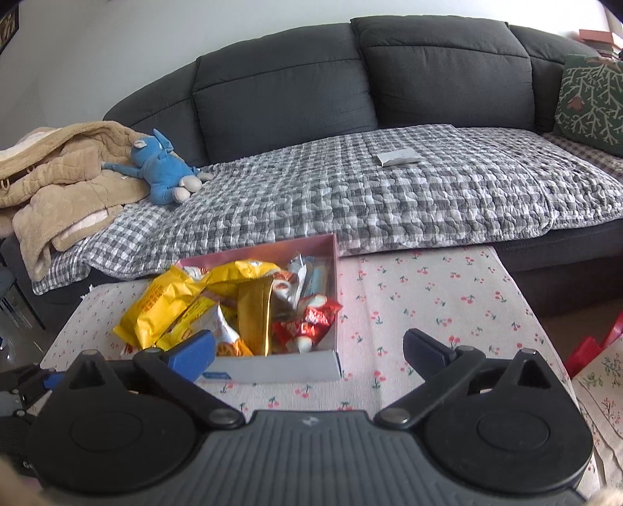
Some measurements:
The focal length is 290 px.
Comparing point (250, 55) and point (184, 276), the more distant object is point (250, 55).
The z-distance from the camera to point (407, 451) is 0.044 m.
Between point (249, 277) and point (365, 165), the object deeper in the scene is point (365, 165).
